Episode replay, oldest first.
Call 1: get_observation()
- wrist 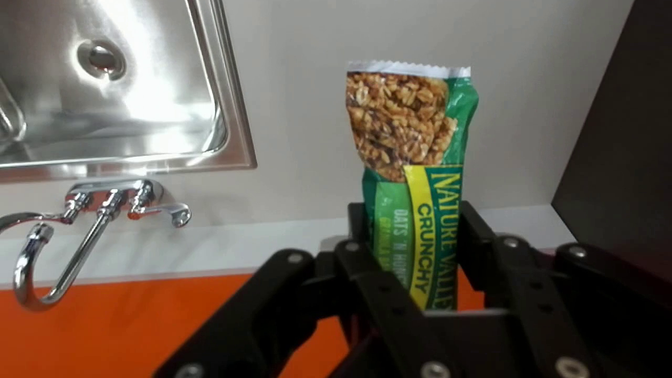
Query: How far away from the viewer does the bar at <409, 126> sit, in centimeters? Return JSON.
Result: {"value_cm": 14.0}
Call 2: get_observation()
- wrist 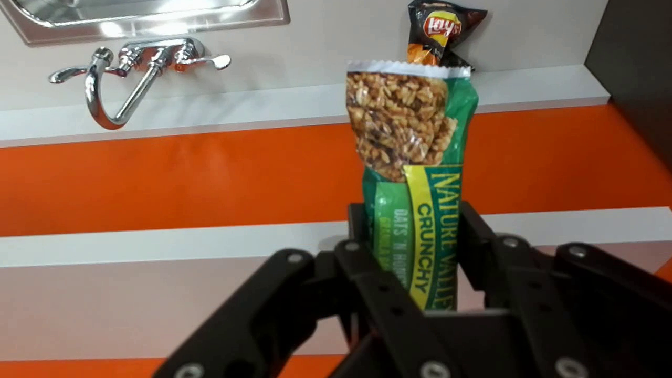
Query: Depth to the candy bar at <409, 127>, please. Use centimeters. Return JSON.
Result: {"value_cm": 14.2}
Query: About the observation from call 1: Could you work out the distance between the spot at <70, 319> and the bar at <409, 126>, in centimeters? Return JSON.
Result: {"value_cm": 66.1}
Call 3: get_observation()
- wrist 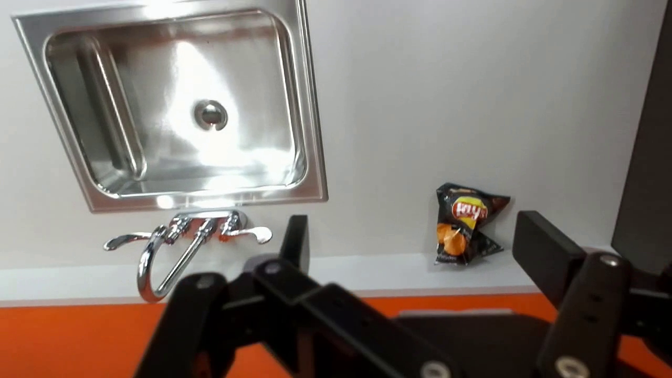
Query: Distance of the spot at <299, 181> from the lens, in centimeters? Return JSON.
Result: {"value_cm": 71.3}
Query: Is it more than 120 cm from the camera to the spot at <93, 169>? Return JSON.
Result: {"value": false}
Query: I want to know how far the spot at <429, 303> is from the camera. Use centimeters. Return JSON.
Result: {"value_cm": 67.0}
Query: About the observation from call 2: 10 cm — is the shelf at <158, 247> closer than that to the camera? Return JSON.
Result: {"value": false}
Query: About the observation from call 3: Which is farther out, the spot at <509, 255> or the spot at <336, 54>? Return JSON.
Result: {"value": "spot at <509, 255>"}
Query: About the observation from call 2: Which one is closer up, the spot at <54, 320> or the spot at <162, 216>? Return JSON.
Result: {"value": "spot at <54, 320>"}
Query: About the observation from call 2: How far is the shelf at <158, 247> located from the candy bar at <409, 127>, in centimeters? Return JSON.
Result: {"value_cm": 20.3}
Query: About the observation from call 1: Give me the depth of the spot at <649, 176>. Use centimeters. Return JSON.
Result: {"value_cm": 48.8}
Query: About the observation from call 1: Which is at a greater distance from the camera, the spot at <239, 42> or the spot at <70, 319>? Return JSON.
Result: {"value": "spot at <70, 319>"}
